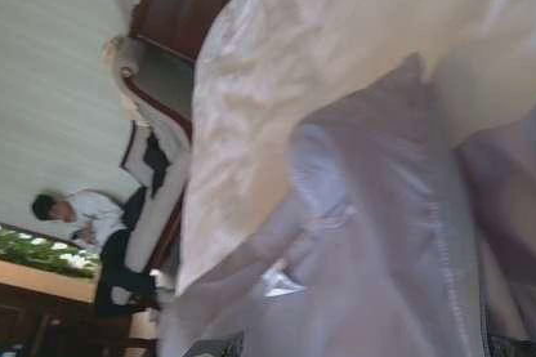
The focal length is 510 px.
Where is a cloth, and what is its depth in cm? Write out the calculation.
Position in the image: (97, 210)
Opposite edges: (75, 224), (121, 215)
Span in pixels = √((121 − 75)² + (224 − 215)²) = 47 px
Actual span ≈ 37.1 cm
Depth = focal length × actual span ÷ span in pixels = 510 × 37.1 ÷ 47 = 402.6 cm
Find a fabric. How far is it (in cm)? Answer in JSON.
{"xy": [518, 4], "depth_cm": 33.1}
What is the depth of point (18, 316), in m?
4.581
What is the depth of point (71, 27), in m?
3.258
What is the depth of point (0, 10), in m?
3.131
